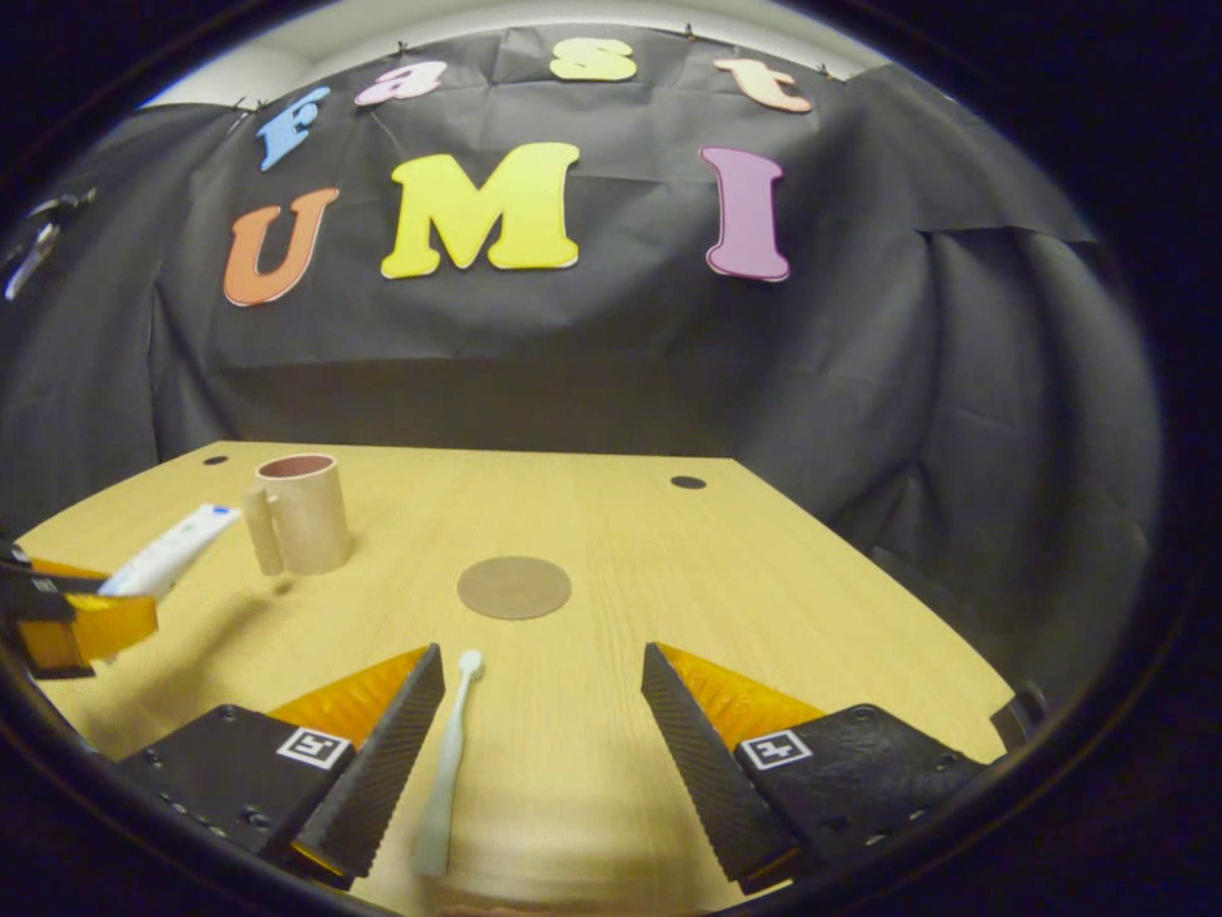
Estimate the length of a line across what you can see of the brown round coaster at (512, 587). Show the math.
True span ≈ 9.8 cm
Edge pixels: (457, 588), (570, 588)
Apparent span = 570 − 457 = 113 px
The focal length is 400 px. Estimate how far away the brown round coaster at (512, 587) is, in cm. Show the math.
Distance from the camera = focal length × true span / apparent span = 400 × 9.8 / 113 = 34.7 cm
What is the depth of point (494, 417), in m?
0.718
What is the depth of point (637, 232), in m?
0.558
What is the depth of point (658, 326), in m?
0.625
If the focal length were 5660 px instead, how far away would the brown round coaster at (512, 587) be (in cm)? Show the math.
Distance from the camera = focal length × true span / apparent span = 5660 × 9.8 / 113 = 490.9 cm
